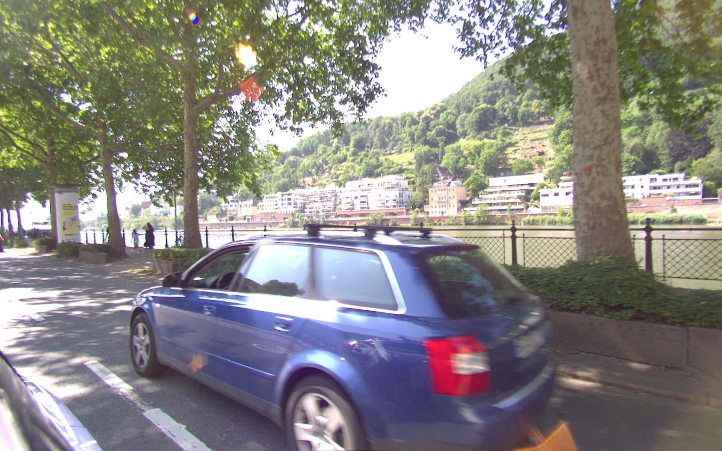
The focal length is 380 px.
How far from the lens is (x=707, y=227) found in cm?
655

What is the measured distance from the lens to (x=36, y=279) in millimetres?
11033

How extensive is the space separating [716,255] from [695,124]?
277 cm

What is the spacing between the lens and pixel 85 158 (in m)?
29.8

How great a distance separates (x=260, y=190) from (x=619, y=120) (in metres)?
22.2

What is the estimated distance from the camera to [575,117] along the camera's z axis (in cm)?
503

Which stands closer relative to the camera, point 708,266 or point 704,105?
point 708,266

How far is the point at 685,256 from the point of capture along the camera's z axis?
6.74 metres

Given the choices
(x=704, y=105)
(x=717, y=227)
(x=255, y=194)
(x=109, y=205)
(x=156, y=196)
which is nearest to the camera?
(x=717, y=227)

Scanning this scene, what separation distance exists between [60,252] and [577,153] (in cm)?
2629

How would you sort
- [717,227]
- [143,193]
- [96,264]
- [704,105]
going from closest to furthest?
[717,227] < [704,105] < [96,264] < [143,193]

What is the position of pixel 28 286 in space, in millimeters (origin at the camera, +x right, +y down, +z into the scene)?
(-8687, 1597, 9955)

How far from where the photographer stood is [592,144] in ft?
15.7

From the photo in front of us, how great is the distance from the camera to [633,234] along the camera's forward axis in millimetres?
4686

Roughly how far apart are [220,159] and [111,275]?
859cm

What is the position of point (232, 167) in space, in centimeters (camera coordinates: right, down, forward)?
(-627, -284, 1921)

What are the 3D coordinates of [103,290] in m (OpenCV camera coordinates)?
(-5.98, 1.53, 8.91)

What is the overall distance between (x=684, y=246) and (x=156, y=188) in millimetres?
30349

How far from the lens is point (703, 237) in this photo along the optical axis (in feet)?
21.7

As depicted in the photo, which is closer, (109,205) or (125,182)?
(109,205)

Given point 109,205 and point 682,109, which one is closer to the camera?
point 682,109

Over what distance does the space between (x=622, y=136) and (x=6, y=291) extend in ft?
41.3

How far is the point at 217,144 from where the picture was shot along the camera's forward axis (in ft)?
62.9
